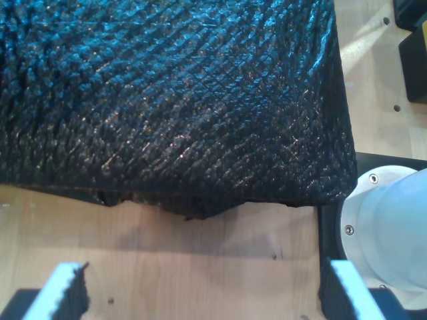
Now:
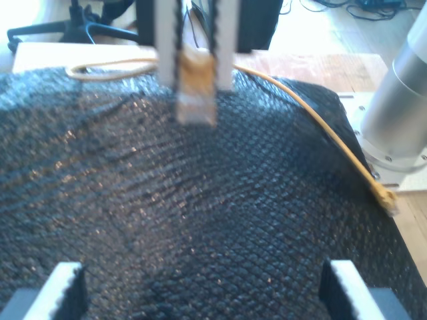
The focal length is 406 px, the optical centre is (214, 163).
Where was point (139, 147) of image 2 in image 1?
out of view
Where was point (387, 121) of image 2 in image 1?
out of view
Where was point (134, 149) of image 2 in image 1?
out of view
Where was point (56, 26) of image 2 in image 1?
out of view
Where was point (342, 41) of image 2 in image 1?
out of view
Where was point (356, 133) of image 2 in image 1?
out of view
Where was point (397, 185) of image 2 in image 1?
out of view
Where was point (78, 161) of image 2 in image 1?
out of view
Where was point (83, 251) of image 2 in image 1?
out of view
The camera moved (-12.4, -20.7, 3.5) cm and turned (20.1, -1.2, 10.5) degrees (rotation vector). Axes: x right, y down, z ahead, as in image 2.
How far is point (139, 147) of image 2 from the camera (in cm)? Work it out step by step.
Match in image 1: out of view, so can't triangulate
Depth by eye ≈ 42.6 cm
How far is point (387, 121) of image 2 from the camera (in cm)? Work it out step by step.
Match in image 1: out of view, so can't triangulate
Depth by eye ≈ 53.0 cm
